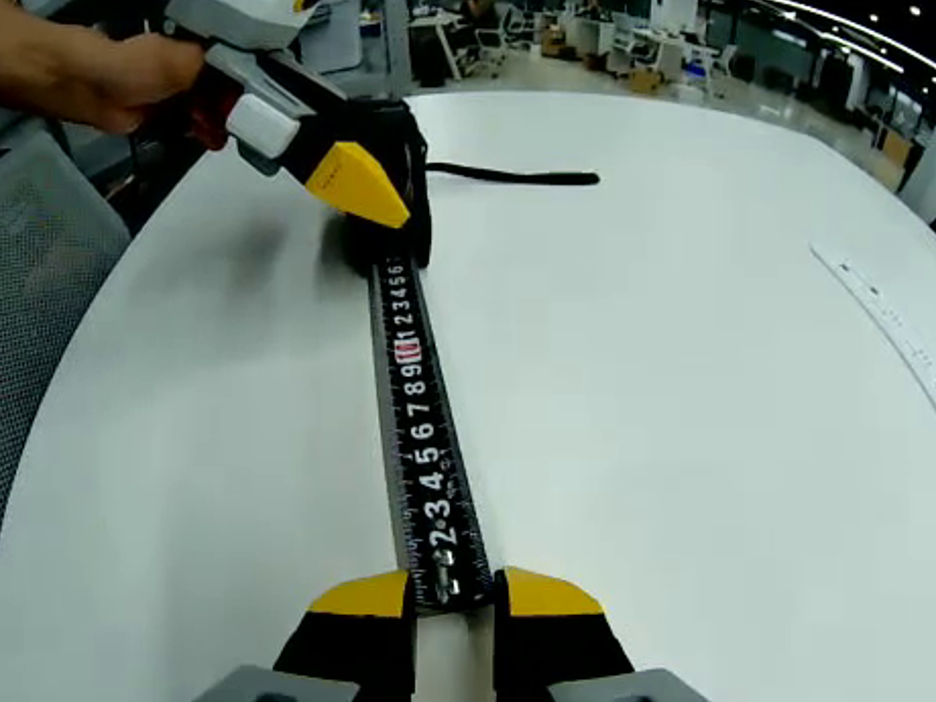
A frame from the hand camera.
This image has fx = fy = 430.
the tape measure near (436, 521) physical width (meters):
0.024
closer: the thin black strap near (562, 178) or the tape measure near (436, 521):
tape measure
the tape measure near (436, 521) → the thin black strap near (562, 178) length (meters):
0.279
